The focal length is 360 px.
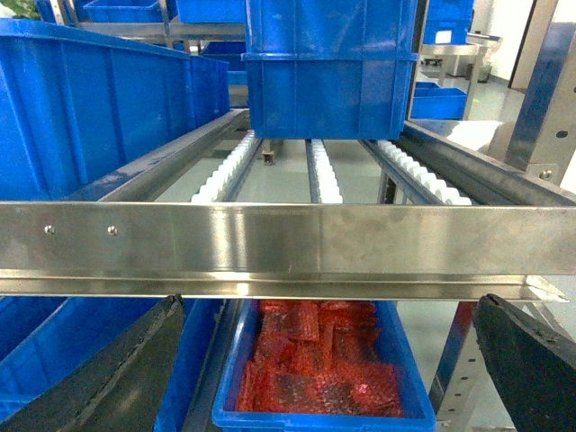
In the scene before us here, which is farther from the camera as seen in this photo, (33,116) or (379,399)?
(379,399)

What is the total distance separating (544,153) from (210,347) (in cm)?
80.0

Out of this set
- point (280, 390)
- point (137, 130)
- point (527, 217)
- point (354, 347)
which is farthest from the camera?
point (354, 347)

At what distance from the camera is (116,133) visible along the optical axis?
18.42 inches

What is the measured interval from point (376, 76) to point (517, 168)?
375 millimetres

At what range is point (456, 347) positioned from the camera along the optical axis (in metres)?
0.618

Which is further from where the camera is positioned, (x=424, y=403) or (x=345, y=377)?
(x=345, y=377)

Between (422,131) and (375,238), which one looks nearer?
(375,238)

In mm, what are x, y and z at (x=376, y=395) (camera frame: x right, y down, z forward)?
(152, 322, 677)

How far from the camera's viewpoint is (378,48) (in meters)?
0.709

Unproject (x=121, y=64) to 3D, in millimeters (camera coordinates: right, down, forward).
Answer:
(-227, -208, 468)

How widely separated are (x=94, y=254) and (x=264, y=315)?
628 millimetres

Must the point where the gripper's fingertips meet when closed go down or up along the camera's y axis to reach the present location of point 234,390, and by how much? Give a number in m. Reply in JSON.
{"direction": "down", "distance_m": 0.272}

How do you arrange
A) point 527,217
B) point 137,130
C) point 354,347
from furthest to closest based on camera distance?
point 354,347 → point 137,130 → point 527,217

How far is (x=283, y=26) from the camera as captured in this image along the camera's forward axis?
0.705 metres

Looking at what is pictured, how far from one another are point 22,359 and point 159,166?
20.43 inches

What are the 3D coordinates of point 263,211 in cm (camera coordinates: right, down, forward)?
(-2.8, -1.0, 31.9)

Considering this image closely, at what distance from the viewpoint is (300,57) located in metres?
0.713

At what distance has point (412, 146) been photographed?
744 millimetres

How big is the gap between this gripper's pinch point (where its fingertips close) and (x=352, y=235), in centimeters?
23.4

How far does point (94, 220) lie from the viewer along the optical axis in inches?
12.80

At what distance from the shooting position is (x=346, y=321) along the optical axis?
2.951 ft

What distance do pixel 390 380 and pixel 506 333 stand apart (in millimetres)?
696

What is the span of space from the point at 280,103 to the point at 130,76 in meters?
0.330

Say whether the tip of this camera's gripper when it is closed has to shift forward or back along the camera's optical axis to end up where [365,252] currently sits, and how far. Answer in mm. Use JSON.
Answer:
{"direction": "forward", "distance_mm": 236}

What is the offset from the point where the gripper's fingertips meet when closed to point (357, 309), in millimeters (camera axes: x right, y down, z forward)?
(148, 192, 811)

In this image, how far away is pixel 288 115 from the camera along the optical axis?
2.533 feet
